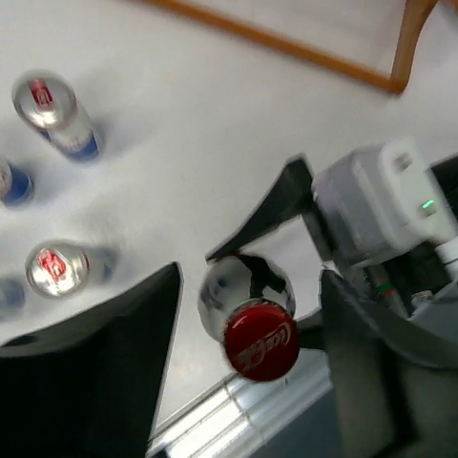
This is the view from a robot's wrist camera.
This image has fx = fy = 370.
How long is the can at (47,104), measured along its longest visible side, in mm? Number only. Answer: 120
